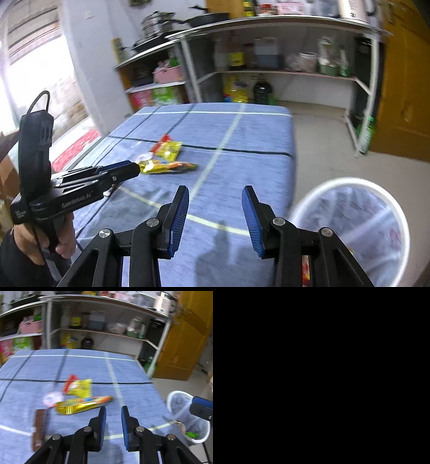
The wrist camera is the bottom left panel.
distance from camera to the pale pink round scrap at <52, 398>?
Roughly 21.1 centimeters
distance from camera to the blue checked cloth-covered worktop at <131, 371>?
Roughly 37.0 centimeters
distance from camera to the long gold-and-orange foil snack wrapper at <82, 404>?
Roughly 19.9 centimeters
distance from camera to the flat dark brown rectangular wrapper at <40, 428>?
Roughly 14.8 centimeters
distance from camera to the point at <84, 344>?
Roughly 107.1 centimeters
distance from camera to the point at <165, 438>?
Roughly 6.1 centimeters
